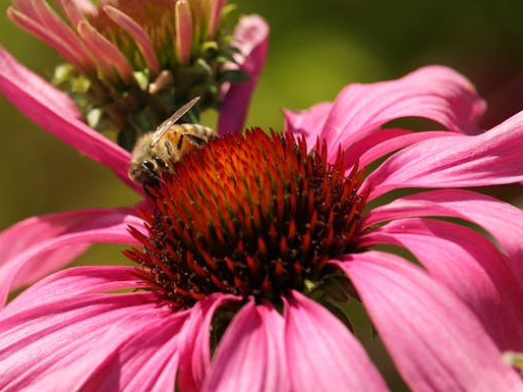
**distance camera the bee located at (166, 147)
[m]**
roughly 0.179 m

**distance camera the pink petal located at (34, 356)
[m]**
roughly 0.152 m

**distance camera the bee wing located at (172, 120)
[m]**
roughly 0.178 m

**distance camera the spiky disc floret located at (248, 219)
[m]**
roughly 0.163 m

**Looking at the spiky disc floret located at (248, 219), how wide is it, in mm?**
roughly 31 mm

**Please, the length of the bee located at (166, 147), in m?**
roughly 0.014 m

